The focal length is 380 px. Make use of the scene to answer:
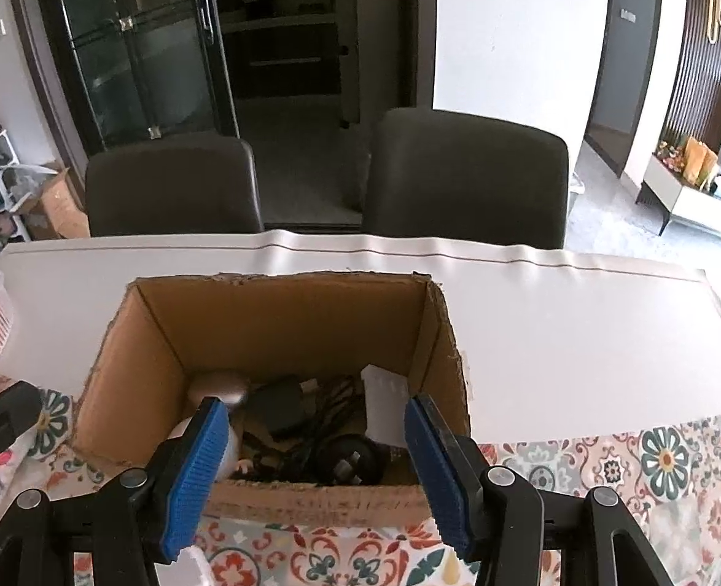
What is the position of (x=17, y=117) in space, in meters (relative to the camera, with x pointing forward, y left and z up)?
(1.039, 1.514, 0.840)

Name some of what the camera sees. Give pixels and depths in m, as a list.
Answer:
- white square charger [187,575]: 0.212 m
- open cardboard box [309,498]: 0.174 m
- white block [386,400]: 0.322 m

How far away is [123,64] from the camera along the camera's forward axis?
1.086m

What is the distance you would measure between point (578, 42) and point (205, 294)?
4.517ft

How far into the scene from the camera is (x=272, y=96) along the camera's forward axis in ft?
9.337

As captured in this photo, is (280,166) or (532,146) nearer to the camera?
(532,146)

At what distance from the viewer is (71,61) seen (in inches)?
39.43

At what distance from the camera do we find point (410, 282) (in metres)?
0.266

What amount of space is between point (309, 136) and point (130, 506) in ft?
8.503

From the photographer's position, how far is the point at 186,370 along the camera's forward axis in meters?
0.345

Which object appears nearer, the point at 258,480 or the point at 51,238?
the point at 258,480

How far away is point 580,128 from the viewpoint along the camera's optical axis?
45.55 inches

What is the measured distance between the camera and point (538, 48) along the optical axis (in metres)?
0.962

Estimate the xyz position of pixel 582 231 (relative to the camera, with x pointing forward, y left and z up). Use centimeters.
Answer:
(181.2, -123.1, 34.0)

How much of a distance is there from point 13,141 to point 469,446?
2.098m

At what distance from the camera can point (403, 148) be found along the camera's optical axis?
2.088 ft

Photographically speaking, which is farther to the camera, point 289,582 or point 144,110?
point 144,110

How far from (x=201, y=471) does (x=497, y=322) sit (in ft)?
1.336
